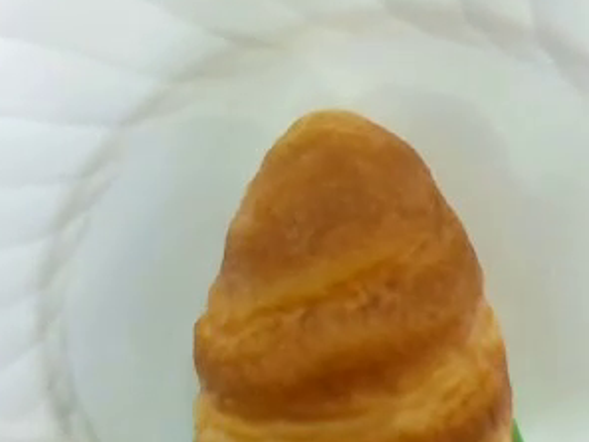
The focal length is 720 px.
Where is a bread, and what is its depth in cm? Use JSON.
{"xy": [352, 405], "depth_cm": 10.4}
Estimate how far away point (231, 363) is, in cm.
11.0
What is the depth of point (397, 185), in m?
0.105
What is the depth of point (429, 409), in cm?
10.4
